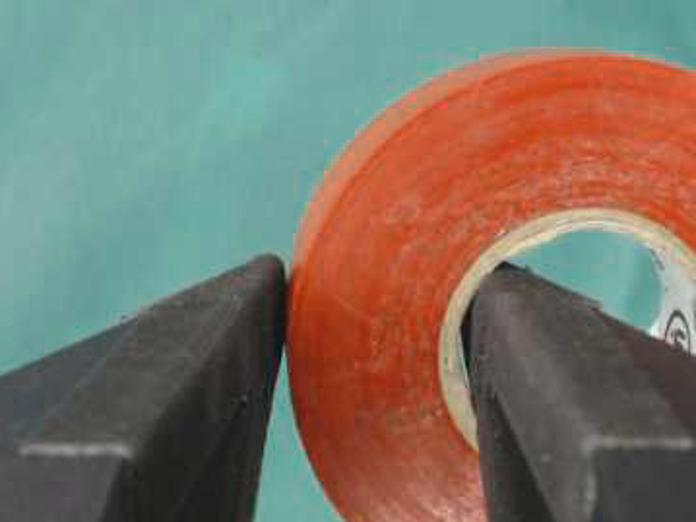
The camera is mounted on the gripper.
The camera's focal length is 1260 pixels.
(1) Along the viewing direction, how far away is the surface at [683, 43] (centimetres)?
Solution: 34.1 centimeters.
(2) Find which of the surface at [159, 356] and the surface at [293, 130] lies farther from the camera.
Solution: The surface at [293, 130].
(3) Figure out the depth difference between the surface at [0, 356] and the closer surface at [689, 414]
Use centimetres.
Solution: 23.5 centimeters.
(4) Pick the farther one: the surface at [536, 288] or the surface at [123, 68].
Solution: The surface at [123, 68].
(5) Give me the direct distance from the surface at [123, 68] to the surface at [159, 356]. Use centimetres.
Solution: 22.8 centimeters.
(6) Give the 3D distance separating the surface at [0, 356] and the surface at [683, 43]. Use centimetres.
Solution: 20.0 centimeters.
